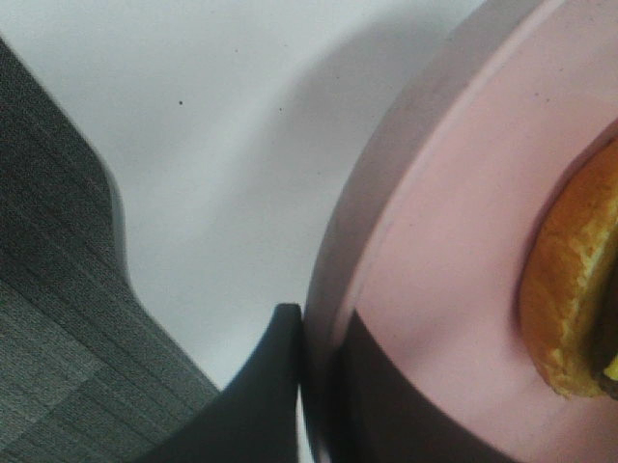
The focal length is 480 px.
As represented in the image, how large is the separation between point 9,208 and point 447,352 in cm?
90.4

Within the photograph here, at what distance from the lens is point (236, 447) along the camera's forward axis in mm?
62

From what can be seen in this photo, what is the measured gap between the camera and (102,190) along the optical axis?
917mm

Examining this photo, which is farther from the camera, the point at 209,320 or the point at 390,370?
the point at 209,320

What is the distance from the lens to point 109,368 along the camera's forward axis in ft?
3.432

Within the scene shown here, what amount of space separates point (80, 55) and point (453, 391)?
0.162 meters

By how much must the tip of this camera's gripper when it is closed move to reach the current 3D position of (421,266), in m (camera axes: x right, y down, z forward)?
(0.030, -0.016, 0.011)

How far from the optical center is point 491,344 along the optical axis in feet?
0.532

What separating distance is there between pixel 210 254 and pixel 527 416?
13.5 centimetres

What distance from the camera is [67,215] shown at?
0.900 m

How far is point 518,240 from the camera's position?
0.514ft

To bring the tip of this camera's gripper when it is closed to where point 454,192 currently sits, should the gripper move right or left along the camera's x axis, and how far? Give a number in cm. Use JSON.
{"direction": "right", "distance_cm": 3.8}

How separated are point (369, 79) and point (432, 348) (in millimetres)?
129

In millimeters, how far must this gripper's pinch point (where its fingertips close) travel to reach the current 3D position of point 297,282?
117

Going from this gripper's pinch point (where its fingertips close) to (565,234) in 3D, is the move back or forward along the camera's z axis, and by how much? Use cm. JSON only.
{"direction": "forward", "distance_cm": 3.4}

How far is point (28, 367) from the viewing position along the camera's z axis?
97.4 centimetres

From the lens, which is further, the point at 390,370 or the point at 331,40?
the point at 331,40

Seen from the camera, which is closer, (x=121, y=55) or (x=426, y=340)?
(x=426, y=340)

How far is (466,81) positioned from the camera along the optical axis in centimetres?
7.9

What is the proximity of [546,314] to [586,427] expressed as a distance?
0.187ft

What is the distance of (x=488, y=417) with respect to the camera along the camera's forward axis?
16.5cm

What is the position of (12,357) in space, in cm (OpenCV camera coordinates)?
(-58.1, 28.4, 95.2)

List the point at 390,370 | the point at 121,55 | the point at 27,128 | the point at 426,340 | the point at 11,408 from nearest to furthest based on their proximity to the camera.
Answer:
the point at 390,370 → the point at 426,340 → the point at 121,55 → the point at 27,128 → the point at 11,408

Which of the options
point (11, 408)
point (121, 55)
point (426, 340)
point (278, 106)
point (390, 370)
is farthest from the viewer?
point (11, 408)

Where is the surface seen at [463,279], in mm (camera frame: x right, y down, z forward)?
(47, 20, 147)

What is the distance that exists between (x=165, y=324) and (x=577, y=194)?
16.4cm

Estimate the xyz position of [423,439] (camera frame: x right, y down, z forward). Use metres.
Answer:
(0.015, 0.030, 0.065)
